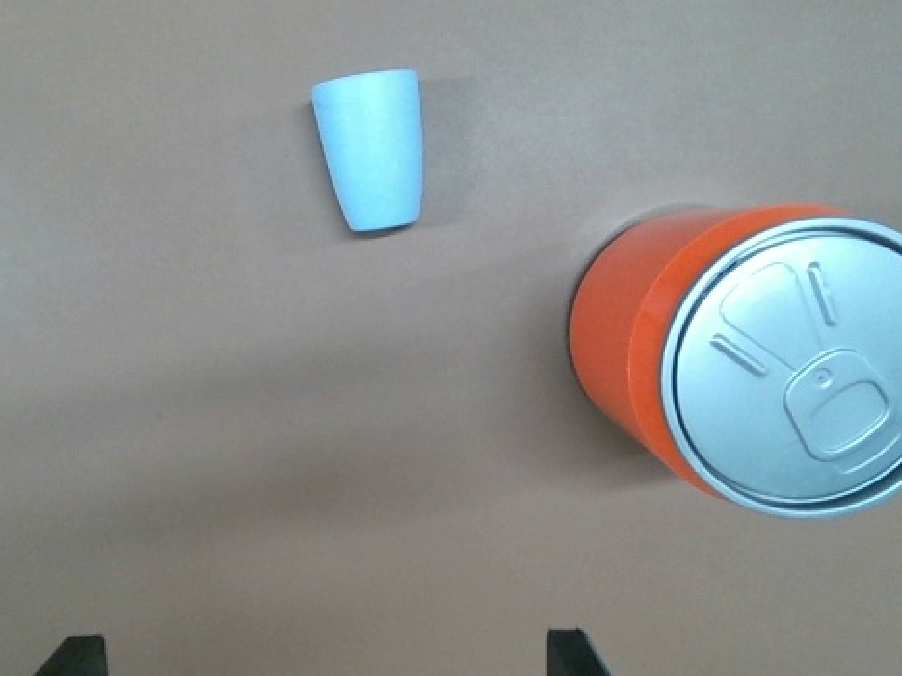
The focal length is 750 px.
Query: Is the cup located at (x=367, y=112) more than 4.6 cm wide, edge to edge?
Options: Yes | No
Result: Yes
